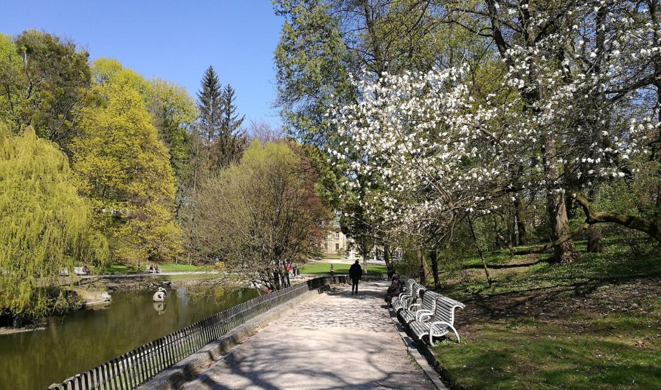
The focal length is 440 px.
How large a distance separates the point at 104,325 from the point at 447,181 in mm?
17851

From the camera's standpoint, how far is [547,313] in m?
9.48

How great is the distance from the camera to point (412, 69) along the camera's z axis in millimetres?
16359

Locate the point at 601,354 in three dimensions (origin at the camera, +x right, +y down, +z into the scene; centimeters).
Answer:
(398, 234, 651)

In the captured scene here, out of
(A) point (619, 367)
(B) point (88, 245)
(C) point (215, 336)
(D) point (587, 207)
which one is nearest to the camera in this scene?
(A) point (619, 367)

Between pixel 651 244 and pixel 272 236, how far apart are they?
1324 cm

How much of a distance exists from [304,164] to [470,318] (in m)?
16.9

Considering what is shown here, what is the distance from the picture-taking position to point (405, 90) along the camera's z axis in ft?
39.0

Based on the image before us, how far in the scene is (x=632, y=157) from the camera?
8195mm

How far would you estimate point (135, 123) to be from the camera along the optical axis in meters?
33.1

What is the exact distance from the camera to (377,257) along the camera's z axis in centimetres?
2648

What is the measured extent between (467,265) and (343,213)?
6778 mm

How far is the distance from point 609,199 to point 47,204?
2157 centimetres

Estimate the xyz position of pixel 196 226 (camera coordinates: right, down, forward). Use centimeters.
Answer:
(-716, 171, 2373)

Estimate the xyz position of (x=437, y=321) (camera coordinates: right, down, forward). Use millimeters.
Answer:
(2070, 2443, 8547)

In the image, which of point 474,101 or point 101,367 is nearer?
point 101,367

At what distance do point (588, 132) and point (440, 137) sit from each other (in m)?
3.67

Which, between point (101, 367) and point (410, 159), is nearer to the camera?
point (101, 367)

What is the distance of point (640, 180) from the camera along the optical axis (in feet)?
35.3

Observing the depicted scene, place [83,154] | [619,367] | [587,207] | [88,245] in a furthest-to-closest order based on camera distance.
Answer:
[83,154] > [88,245] > [587,207] > [619,367]

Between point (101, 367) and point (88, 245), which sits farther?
point (88, 245)

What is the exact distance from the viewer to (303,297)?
17266mm

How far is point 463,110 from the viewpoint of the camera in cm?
1202
